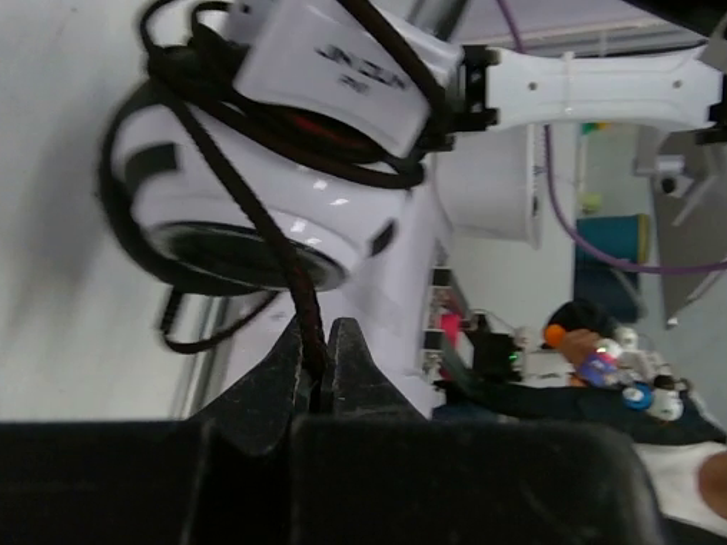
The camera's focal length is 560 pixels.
camera-to-spot at (507,262) distance ... 2.262 m
measured depth of the spot at (256,133) ... 0.161 m
depth of the spot at (327,524) ... 0.031 m
camera distance difference the spot at (611,96) vs the spot at (110,106) ... 0.169 m
depth of the spot at (604,166) ... 2.773 m
